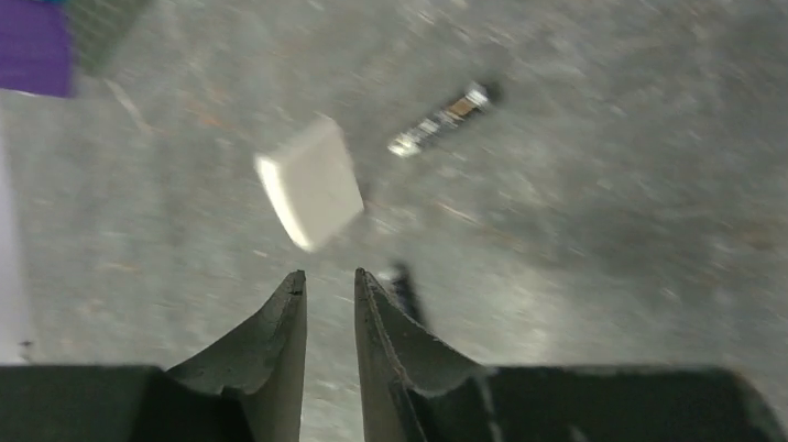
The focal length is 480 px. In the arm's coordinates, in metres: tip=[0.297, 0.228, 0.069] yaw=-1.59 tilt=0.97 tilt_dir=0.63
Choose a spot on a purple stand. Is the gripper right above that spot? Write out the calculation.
Purple stand: pixel (20, 48)
Spot straight below the gripper: (432, 248)
Error right in the picture: about -0.361 m
Error up in the picture: about 0.121 m
Picture right, in the arm's axes = (cos(yaw), sin(yaw)) = (cos(-1.59), sin(-1.59)) = (-0.019, -1.000)
Picture up, in the arm's axes = (-sin(yaw), cos(yaw)) = (1.000, -0.019)
Move = error right * picture right + error up * picture up = -0.361 * (-0.019, -1.000) + 0.121 * (1.000, -0.019) = (0.128, 0.359) m
Target = tip + move = (0.297, 0.228) + (0.128, 0.359) = (0.425, 0.587) m
Length of the move = sqrt(0.128^2 + 0.359^2) = 0.381 m
Lined up (within 0.02 m)? 0.381 >= 0.02, so no
